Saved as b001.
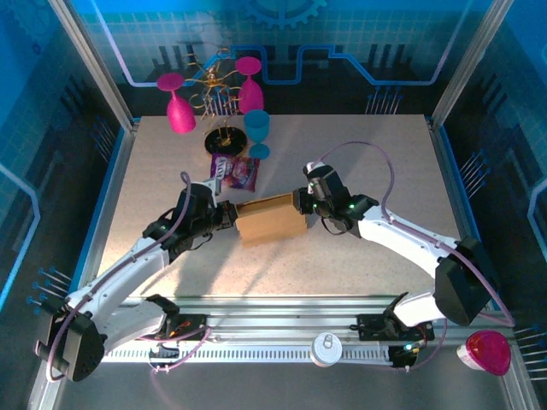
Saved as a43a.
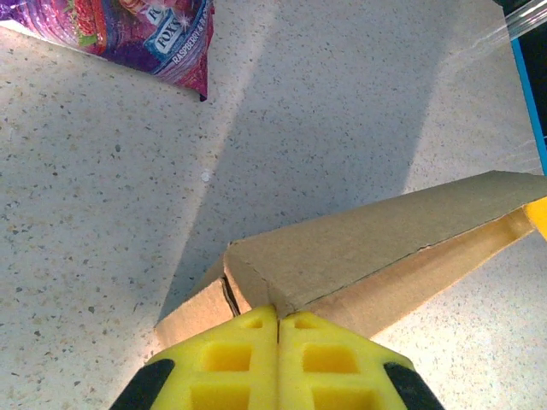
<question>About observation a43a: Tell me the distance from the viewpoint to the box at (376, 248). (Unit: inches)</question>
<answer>approx. 4.6in</answer>
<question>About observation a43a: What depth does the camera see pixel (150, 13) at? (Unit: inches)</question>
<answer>approx. 8.7in</answer>
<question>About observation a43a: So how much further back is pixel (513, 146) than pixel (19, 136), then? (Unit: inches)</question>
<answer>approx. 14.2in</answer>
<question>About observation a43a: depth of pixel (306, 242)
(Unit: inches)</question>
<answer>approx. 4.7in</answer>
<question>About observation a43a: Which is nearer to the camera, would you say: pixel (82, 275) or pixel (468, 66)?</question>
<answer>pixel (82, 275)</answer>
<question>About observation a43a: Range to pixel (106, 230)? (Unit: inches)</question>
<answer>approx. 8.3in</answer>
